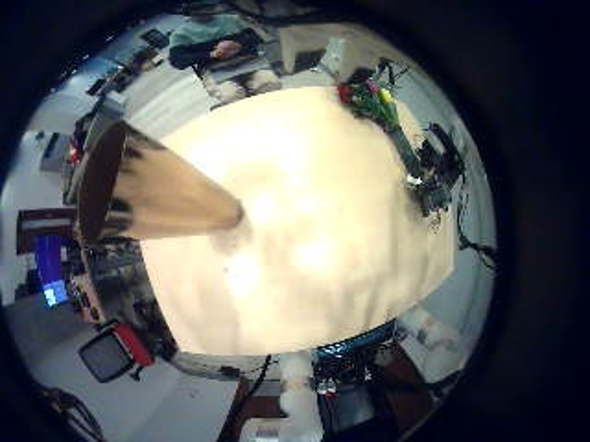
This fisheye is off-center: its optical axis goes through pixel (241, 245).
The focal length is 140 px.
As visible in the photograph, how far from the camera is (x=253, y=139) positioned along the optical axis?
0.30 meters

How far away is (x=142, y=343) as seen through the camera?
873 mm

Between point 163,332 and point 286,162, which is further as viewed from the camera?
point 163,332

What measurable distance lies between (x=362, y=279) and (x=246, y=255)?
302 millimetres

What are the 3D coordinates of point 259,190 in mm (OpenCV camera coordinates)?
(36, -128, 309)

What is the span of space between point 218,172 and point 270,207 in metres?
0.16

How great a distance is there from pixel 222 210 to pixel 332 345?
21.10 inches

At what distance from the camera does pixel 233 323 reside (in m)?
0.36

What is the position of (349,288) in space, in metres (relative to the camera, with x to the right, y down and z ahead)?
(0.262, 0.107, 0.281)

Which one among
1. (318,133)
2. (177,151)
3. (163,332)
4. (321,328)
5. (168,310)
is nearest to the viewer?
(318,133)

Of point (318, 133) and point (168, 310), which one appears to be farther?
point (168, 310)

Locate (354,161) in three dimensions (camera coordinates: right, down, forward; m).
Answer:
(0.276, -0.210, 0.246)

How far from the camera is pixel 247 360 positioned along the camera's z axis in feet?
3.88

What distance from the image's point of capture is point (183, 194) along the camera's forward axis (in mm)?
117

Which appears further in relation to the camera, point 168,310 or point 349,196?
point 168,310

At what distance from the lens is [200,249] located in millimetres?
357

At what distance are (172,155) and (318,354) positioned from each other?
61.2 centimetres

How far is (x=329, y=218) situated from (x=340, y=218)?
2.8 cm

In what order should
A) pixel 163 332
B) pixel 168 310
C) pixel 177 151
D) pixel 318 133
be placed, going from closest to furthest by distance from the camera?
pixel 318 133, pixel 177 151, pixel 168 310, pixel 163 332

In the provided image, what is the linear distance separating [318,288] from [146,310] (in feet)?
6.23

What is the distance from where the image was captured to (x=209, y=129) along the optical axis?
0.32 meters

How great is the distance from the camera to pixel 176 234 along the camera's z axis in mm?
163

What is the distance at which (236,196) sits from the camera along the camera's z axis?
322mm
